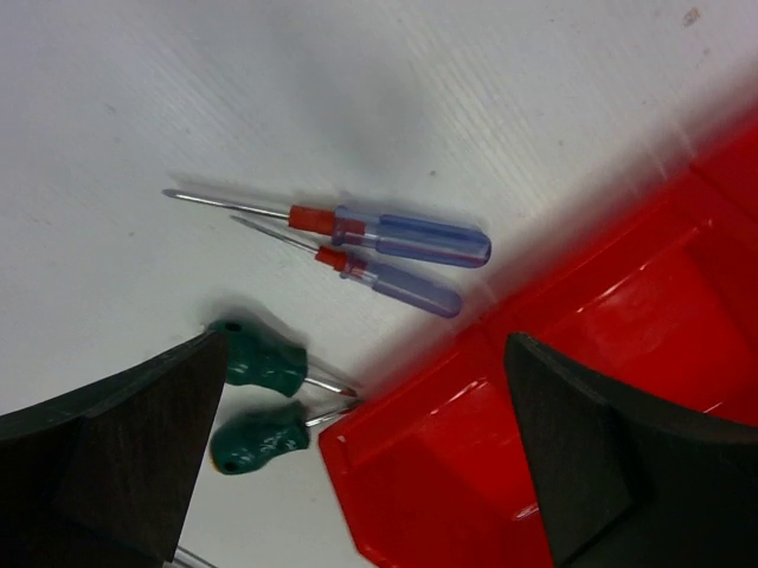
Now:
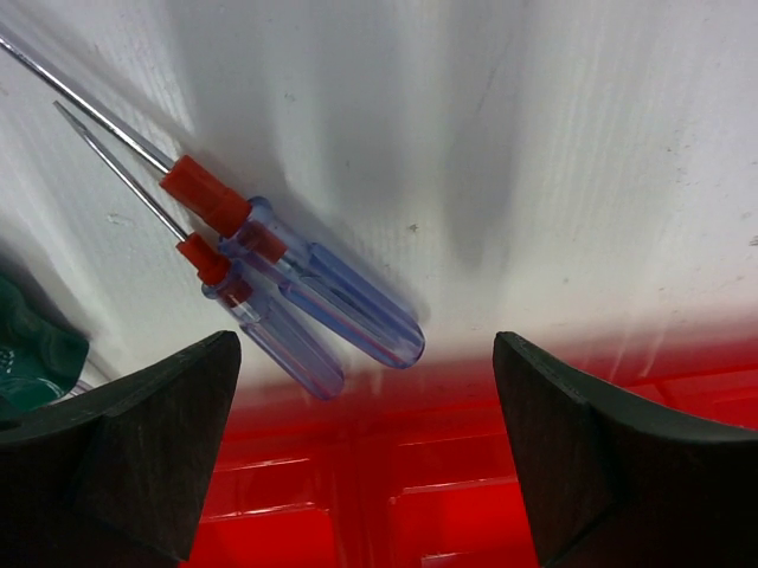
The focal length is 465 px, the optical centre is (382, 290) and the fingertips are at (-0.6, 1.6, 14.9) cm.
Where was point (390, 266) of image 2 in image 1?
[436, 205]
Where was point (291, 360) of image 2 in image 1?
[414, 296]
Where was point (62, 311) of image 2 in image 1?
[284, 335]
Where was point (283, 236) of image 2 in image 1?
[360, 217]
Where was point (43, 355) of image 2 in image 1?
[283, 357]
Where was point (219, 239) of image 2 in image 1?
[331, 240]
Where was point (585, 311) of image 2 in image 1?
[598, 153]
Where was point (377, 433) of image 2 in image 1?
[495, 315]
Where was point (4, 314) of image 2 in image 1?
[257, 342]
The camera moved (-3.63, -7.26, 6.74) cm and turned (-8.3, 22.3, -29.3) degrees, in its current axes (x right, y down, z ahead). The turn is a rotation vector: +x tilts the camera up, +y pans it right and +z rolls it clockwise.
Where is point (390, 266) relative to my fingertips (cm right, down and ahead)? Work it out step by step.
Same point in image 1: (436, 205)
Lens distortion: small
Without the rotation = (436, 205) rotated by (8.3, -22.3, 29.3) degrees = (313, 126)
Shift in y = 126 - 266 = -140 px
Pixels from centre = 126 - 290 = -164 px
Depth = (focal length · move down - pixels from centre · move ahead) / shift = (465 · (-7.26) - (-164) · 6.74) / (-140) = (-3375.9 - (-1105.36)) / (-140) = -2270.54 / (-140) = 16.2 cm
Right of the camera = (x - centre x) · depth / focal length = (390 - 382) · 16.2 / 465 = 0.3 cm
Down from the camera = (y - centre y) · depth / focal length = (266 - 290) · 16.2 / 465 = -0.8 cm
Offset = (right, down, depth) - fingertips = (0.3, -0.8, 16.2) - (-0.6, 1.6, 14.9) = (0.9, -2.4, 1.3) cm
If I closed now, would that point be between the fingertips? no
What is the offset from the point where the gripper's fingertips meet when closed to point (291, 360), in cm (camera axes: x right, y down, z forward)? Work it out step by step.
Same point in image 1: (414, 296)
Lens distortion: small
Without the rotation = (414, 296) rotated by (8.3, -22.3, 29.3) degrees = (245, 197)
Shift in y = 197 - 360 = -163 px
Pixels from centre = 197 - 290 = -93 px
Depth = (focal length · move down - pixels from centre · move ahead) / shift = (465 · (-7.26) - (-93) · 6.74) / (-163) = (-3375.9 - (-626.82)) / (-163) = -2749.08 / (-163) = 16.9 cm
Right of the camera = (x - centre x) · depth / focal length = (291 - 382) · 16.9 / 465 = -3.3 cm
Down from the camera = (y - centre y) · depth / focal length = (360 - 290) · 16.9 / 465 = 2.5 cm
Offset = (right, down, depth) - fingertips = (-3.3, 2.5, 16.9) - (-0.6, 1.6, 14.9) = (-2.7, 0.9, 2.0) cm
If I closed now, would that point be between the fingertips? no
